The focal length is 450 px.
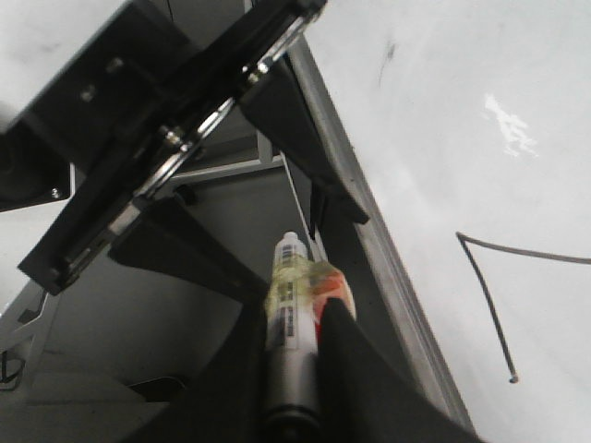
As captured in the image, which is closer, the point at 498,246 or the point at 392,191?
the point at 498,246

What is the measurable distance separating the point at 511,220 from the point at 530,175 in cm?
2.4

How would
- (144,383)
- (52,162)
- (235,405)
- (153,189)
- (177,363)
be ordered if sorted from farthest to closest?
(177,363), (144,383), (52,162), (153,189), (235,405)

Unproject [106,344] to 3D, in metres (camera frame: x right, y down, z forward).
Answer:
(-0.490, 0.338, 1.159)

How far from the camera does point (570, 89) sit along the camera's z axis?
0.23 metres

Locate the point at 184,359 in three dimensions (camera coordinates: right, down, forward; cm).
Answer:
(-28.7, 36.9, 113.5)

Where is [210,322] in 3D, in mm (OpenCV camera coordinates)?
(-233, 290, 1186)

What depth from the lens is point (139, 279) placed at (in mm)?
1252

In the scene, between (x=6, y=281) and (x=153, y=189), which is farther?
(x=6, y=281)

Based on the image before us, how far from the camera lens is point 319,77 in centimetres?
36.1

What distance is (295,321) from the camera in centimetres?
10.0

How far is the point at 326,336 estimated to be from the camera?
9.6cm

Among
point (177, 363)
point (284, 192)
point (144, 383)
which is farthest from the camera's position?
point (284, 192)

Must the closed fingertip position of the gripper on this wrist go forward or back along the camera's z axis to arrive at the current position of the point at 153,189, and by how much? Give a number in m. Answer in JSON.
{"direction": "forward", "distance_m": 0.058}

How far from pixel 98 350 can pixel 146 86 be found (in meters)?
1.17

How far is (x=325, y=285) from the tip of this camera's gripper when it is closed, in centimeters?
1.5

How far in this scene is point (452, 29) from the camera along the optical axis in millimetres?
282

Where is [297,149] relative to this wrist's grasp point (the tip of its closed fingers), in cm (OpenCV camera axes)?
(-0.1, -5.6, 5.6)

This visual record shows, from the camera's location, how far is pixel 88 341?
1165mm

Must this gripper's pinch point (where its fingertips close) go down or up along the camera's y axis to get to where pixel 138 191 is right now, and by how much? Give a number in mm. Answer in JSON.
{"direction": "up", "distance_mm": 40}

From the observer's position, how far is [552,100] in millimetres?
232

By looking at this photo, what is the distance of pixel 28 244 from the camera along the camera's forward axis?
42.4 cm

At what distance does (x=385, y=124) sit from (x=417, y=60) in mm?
45

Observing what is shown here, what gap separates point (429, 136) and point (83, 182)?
19.9cm

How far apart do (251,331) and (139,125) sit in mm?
90

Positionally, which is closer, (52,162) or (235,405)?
(235,405)
